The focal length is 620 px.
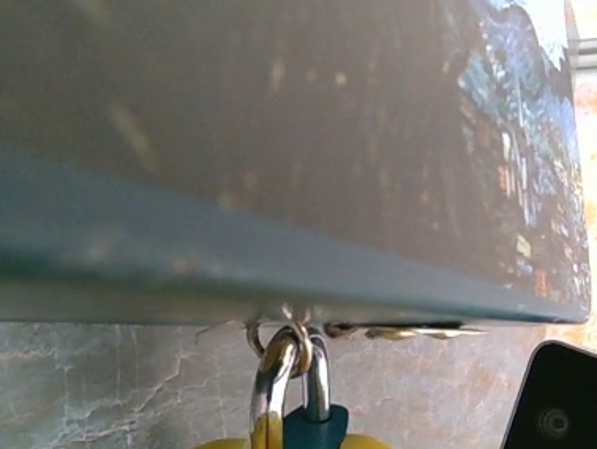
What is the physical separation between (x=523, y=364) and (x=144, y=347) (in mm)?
474

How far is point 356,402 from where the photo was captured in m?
0.260

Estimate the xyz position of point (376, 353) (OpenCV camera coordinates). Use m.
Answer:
(0.035, 0.057, 0.275)

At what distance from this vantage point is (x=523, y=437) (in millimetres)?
168

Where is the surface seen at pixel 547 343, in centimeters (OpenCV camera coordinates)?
(6.8, 3.3, 17.1)

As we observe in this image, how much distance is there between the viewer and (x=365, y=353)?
0.870ft

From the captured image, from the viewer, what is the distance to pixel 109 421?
5.66 inches

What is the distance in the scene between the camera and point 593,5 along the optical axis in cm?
70.4

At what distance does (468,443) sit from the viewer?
414 millimetres

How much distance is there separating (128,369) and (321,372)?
0.247ft

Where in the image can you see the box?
(177,68)

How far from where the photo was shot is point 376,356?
0.903ft

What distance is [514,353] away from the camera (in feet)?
1.697
